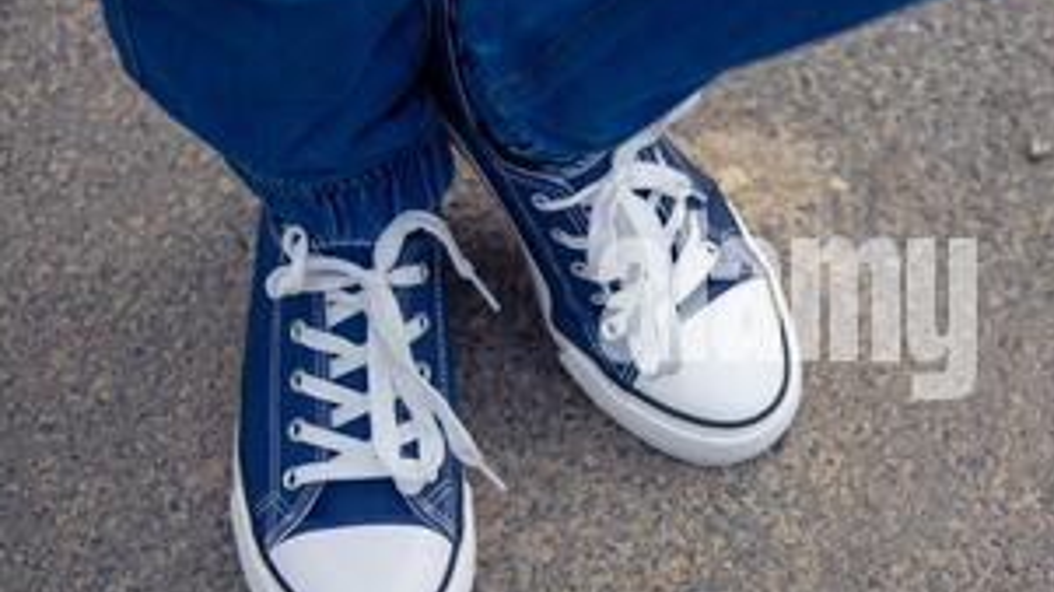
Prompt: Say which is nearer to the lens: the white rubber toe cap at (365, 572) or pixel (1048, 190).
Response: The white rubber toe cap at (365, 572) is nearer.

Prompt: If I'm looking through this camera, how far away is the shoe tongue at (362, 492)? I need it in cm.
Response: I'd say 109.7 cm.

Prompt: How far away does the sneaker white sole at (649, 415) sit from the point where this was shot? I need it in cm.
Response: Roughly 114.5 cm from the viewpoint.

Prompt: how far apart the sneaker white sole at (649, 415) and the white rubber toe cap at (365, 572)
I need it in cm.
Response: I get 14.1 cm.

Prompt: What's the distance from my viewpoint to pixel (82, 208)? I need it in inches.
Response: It's roughly 47.9 in from the lens.

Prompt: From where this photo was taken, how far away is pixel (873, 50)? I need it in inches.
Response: Depth: 50.7 in.

